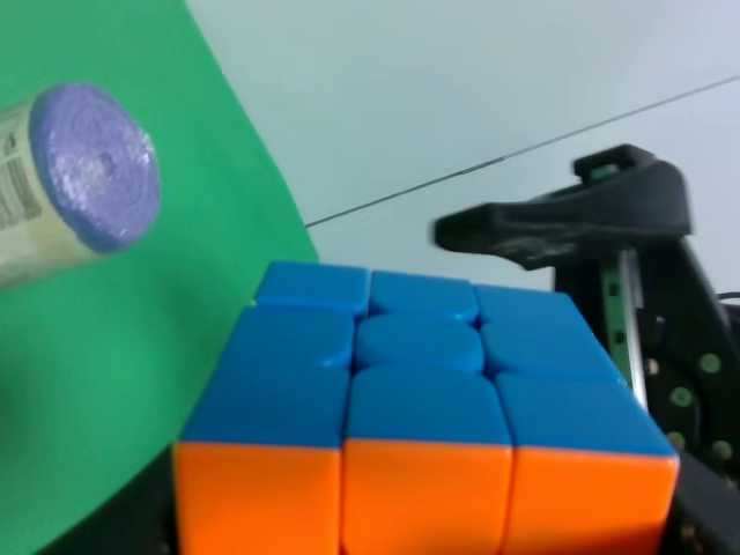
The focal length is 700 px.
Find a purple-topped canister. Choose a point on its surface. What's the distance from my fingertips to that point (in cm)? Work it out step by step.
Where the fingertips would meet: at (396, 452), depth ≈ 12.4 cm
Purple-topped canister: at (78, 161), depth ≈ 25.0 cm
Forward = object depth - fingertip depth = 25.0 - 12.4 = 12.6 cm
Right of the fingertips ≈ -10.9 cm
Down from the fingertips ≈ -7.3 cm
Total distance = sqrt(forward^2 + right^2 + down^2) = sqrt(12.6^2 + (-10.9)^2 + (-7.3)^2) = 18.2 cm
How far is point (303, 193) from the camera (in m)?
0.736
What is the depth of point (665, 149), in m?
0.682
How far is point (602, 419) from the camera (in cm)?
8.3
